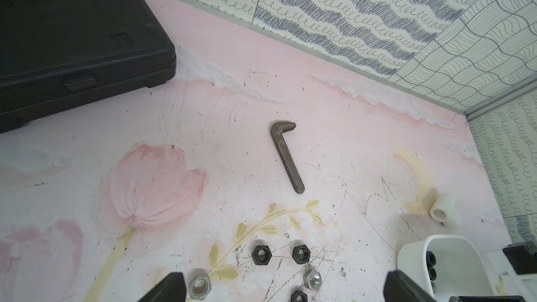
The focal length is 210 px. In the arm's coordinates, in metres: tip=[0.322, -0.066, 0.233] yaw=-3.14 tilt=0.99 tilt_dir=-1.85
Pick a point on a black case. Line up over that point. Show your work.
Black case: at (78, 44)
Going straight down, the gripper lands at: (219, 281)
Offset right in the image ≈ -0.213 m
Offset up in the image ≈ 0.245 m
Image right, in the arm's axes = (cos(yaw), sin(yaw)) = (cos(-3.14), sin(-3.14)) = (-1.000, -0.002)
Image up, in the arm's axes = (-sin(yaw), cos(yaw)) = (0.002, -1.000)
Move = offset right × image right + offset up × image up = -0.213 × (-1.000, -0.002) + 0.245 × (0.002, -1.000) = (0.213, -0.245) m
Goal = tip + move = (0.322, -0.066) + (0.213, -0.245) = (0.535, -0.311) m
Length of the move = √(0.213² + (-0.245)²) = 0.325 m
Lined up to begin with (within 0.02 m)? 0.325 ≥ 0.02, so no
